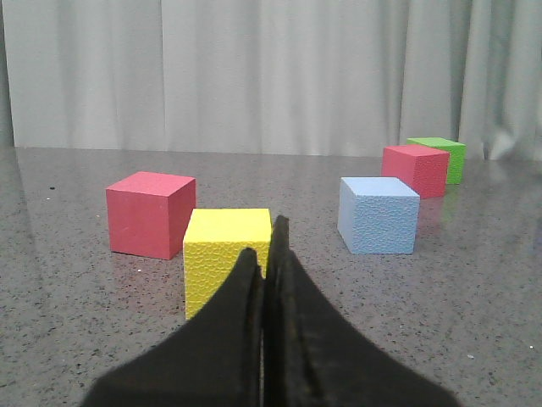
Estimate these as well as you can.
Give an estimate of the distance between the point at (x=15, y=51) and the point at (x=506, y=69). Measure in millimetres. Just the number.
Answer: 885
Is the point at (x=221, y=366) in excess of 40 mm from the lens?
Answer: Yes.
Give me the depth of the point at (x=446, y=134). Measure in millimetres. Just the number.
Answer: 778
Looking at this photo, what's the depth of the point at (x=115, y=321) (millimetres)? Just the number.
Answer: 285
Determine whether the point at (x=539, y=370) is positioned at a distance of less than 550 mm from the camera.
Answer: Yes.
distance camera the point at (x=15, y=51)
Measure in millimetres. Just the number.
Answer: 754
Checking: how far is the point at (x=506, y=69) from my camera right now (millimetres)? Just the number.
Answer: 756
